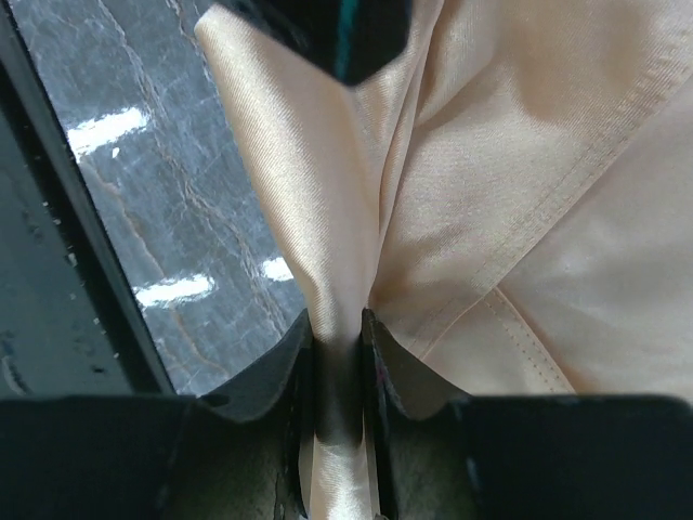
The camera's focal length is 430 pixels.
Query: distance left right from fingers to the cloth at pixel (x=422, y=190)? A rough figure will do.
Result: 3 cm to the right.
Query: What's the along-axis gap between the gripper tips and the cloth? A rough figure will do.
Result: 2 cm.
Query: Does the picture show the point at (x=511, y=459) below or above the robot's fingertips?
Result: Below.
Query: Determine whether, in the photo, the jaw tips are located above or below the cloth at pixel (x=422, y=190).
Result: Below.
